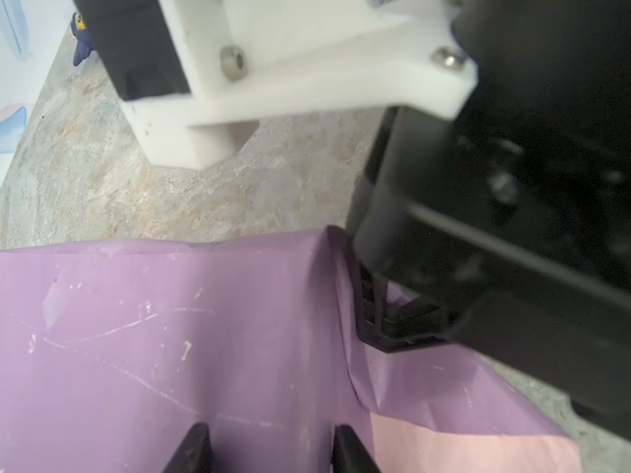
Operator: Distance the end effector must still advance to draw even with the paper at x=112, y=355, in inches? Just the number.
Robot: 1.2
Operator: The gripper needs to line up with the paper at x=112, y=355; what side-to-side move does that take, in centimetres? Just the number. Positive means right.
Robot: -5.5
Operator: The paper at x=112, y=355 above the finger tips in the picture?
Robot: yes
